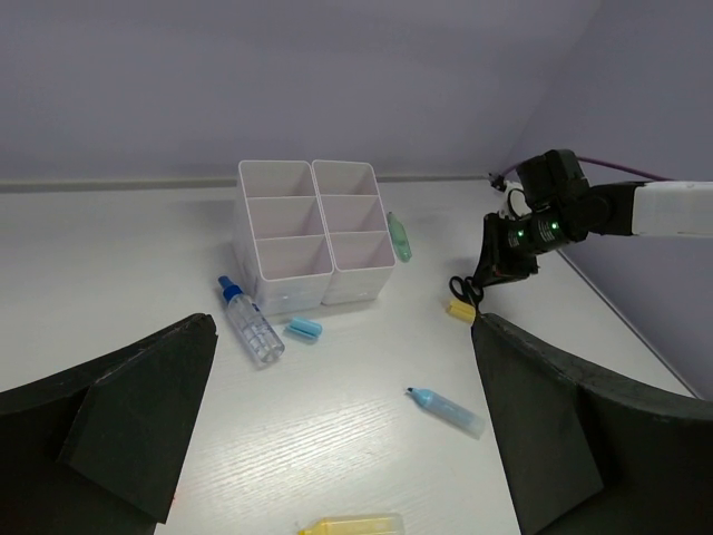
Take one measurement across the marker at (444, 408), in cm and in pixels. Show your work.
Real size ≈ 10.4 cm
Edge pixels: (408, 389), (482, 429)
Size in pixels = √((482 − 408)² + (429 − 389)²) = 84 px
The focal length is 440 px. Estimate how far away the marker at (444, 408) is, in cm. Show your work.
Depth = focal length × real size / size in pixels = 440 × 10.4 / 84 = 54.5 cm
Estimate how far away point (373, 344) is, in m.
0.571
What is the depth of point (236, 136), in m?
0.696
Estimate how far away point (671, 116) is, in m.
0.725
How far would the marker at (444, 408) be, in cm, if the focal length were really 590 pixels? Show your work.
Depth = focal length × real size / size in pixels = 590 × 10.4 / 84 = 73.0 cm
